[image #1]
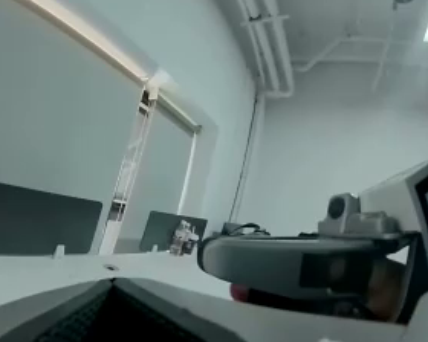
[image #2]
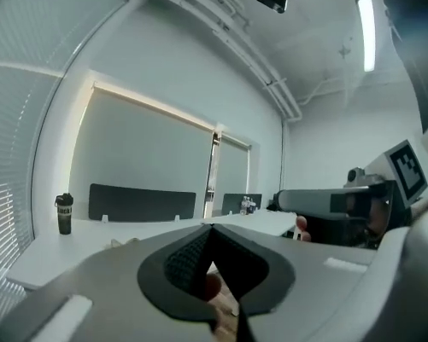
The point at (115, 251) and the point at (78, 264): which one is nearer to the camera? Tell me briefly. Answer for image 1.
It's the point at (78, 264).
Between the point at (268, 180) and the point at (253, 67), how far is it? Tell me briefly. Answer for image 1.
roughly 1.35 m
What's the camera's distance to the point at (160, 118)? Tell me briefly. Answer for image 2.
1.07 m or so.
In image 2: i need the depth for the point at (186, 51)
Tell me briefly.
Somewhere near 1.07 m.
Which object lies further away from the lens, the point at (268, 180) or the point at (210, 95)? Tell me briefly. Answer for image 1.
The point at (268, 180) sits farther back.
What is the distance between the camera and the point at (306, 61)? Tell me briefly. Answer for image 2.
1.59 m or so.
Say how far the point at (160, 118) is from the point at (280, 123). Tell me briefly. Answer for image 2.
2.57 m
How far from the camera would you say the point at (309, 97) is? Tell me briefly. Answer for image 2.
Somewhere near 2.22 m.
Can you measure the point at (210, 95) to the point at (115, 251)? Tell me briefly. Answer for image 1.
I'd say 1.29 m.
